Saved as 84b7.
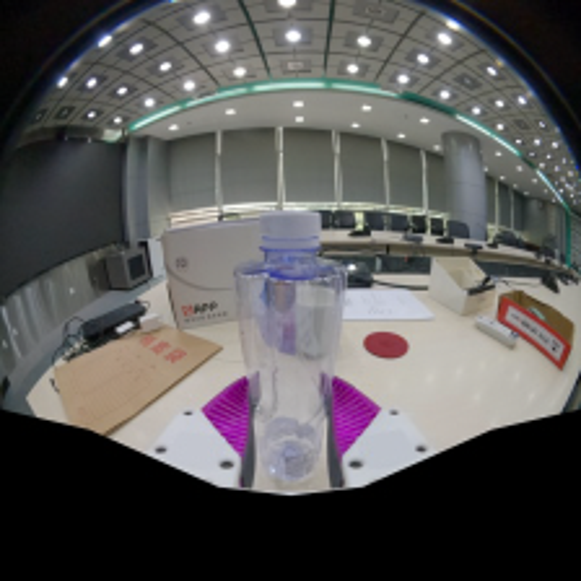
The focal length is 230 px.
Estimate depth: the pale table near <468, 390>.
Around 9.6 inches

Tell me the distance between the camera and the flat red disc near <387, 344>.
Around 15.8 inches

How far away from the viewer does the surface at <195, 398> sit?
Around 11.0 inches

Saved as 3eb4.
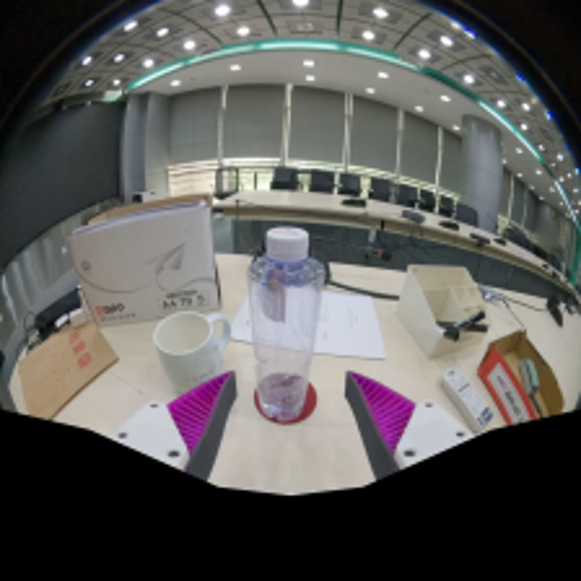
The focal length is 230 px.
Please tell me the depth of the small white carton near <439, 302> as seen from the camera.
Around 16.9 inches

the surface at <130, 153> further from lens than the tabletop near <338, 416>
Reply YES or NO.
YES

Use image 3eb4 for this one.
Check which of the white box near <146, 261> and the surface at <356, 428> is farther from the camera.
The white box near <146, 261>

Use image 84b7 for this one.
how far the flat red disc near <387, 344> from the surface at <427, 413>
Around 7.2 inches

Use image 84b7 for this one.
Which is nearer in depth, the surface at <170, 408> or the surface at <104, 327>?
The surface at <170, 408>

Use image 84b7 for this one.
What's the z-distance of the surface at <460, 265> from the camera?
Around 23.9 inches

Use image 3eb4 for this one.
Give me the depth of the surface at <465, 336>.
Around 14.1 inches

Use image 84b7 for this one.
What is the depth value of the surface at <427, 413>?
Around 9.0 inches

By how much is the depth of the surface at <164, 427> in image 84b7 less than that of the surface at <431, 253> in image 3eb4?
73.2 inches

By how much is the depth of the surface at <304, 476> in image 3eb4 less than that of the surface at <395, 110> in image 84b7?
100.4 inches

